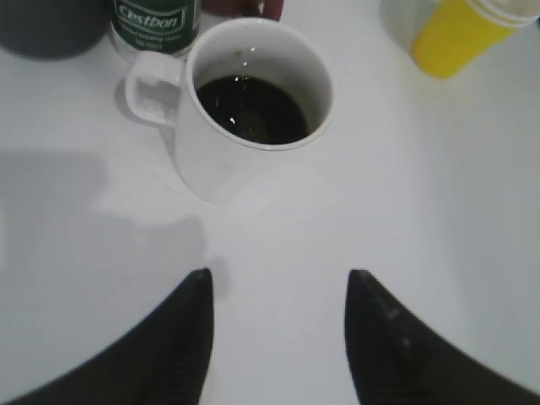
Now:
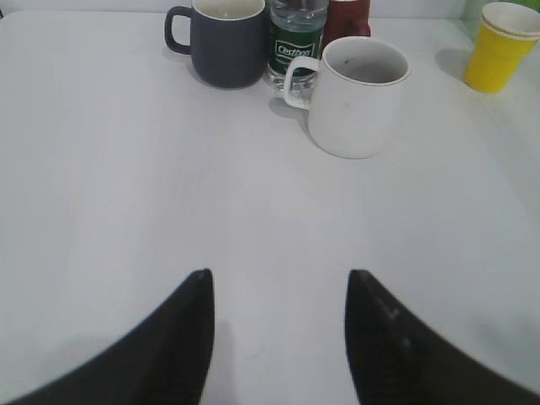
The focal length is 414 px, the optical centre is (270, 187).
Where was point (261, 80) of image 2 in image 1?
[104, 43]
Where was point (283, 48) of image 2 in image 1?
[127, 11]
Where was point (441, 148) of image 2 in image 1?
[366, 184]
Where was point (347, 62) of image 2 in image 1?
[239, 53]
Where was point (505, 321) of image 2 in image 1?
out of view
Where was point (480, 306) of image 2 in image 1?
out of view
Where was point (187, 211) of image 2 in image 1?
out of view
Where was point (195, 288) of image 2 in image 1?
on the gripper
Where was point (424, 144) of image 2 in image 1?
[344, 178]
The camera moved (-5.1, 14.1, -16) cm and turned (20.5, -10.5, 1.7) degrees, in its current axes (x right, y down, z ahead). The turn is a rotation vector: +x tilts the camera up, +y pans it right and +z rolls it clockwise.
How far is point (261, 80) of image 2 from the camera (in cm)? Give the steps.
Match in image 1: (104, 43)
Lens distortion: small
Without the rotation = (104, 43) rotated by (-20.5, 10.5, -1.7) degrees = (192, 204)
Parallax in y = 204 - 80 = 124 px
Pixels from centre = 204 - 187 = 17 px
Depth = (focal length · move down - pixels from centre · move ahead) / parallax = (414 · 14.1 - 17 · (-16)) / 124 = (5837.4 - (-272)) / 124 = 6109.4 / 124 = 49.3 cm
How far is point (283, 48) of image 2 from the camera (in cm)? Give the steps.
Match in image 1: (127, 11)
Lens distortion: small
Without the rotation = (127, 11) rotated by (-20.5, 10.5, -1.7) degrees = (213, 175)
Parallax in y = 175 - 48 = 127 px
Pixels from centre = 175 - 187 = -12 px
Depth = (focal length · move down - pixels from centre · move ahead) / parallax = (414 · 14.1 - (-12) · (-16)) / 127 = (5837.4 - 192) / 127 = 5645.4 / 127 = 44.5 cm
